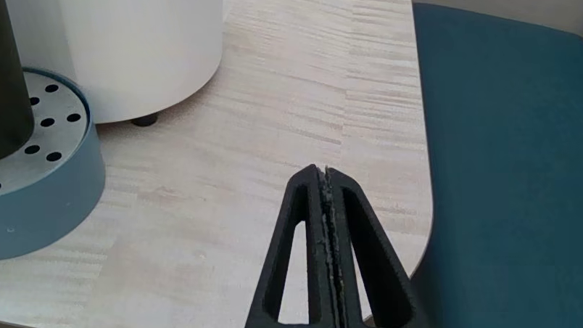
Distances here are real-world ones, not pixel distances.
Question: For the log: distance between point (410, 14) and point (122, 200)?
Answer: 0.377 m

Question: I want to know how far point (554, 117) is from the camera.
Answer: 0.895 m

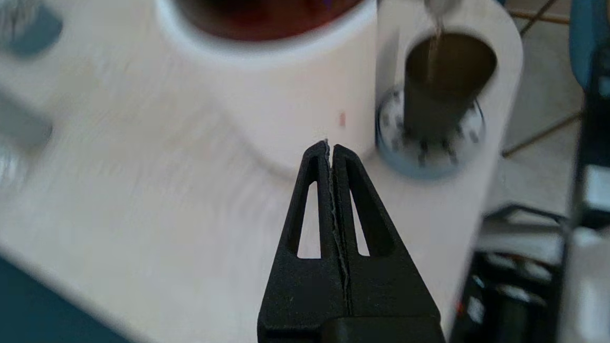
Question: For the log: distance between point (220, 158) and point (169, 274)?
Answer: 0.169 m

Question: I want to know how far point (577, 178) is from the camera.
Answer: 0.460 m

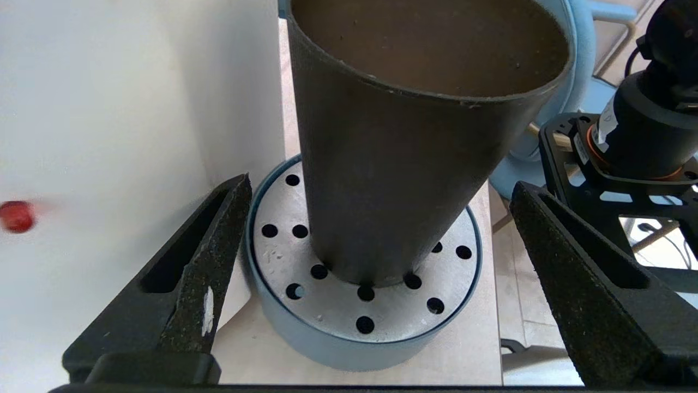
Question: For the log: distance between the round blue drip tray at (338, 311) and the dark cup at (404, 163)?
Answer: 0.090 m

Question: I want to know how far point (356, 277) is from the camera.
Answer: 0.158 m

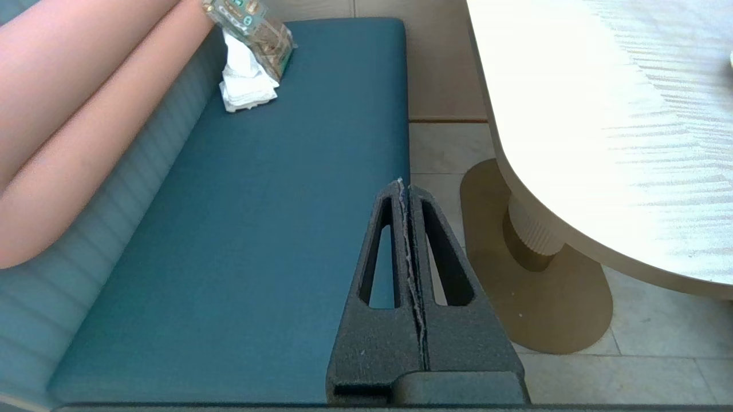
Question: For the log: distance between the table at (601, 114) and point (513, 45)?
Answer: 0.163 m

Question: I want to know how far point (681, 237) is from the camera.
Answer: 0.284 m

